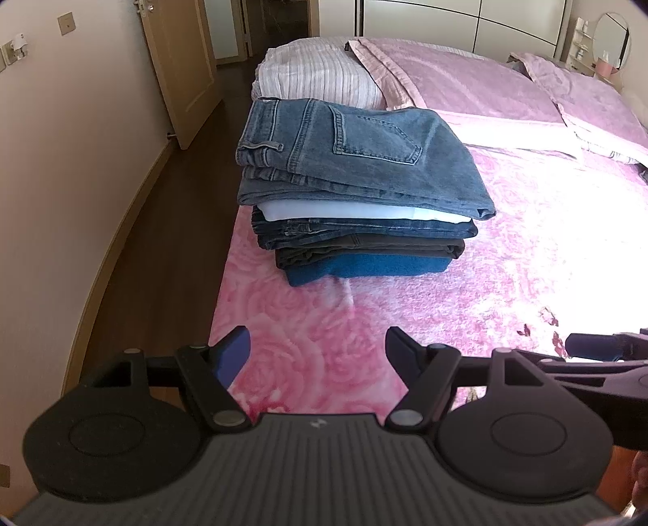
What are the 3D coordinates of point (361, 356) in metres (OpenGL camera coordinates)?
(0.059, -0.129, -0.391)

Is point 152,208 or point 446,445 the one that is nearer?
point 446,445

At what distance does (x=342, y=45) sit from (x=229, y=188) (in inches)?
33.34

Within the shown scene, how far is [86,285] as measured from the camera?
3.158 feet

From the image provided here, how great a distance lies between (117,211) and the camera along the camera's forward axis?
1166 millimetres

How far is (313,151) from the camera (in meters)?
0.34

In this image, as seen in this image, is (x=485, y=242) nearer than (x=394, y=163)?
No

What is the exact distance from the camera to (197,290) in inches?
42.54

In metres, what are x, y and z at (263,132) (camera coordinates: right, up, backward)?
(-0.067, 0.157, -0.343)

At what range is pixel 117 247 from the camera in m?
1.16

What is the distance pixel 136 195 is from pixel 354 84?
3.881 feet

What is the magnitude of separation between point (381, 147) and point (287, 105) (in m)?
0.15

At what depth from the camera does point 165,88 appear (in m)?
1.28

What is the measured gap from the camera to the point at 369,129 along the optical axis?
0.38 m

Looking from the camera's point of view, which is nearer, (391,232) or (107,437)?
(107,437)

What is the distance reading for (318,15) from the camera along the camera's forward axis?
1548 millimetres

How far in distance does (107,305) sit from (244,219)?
3.051ft
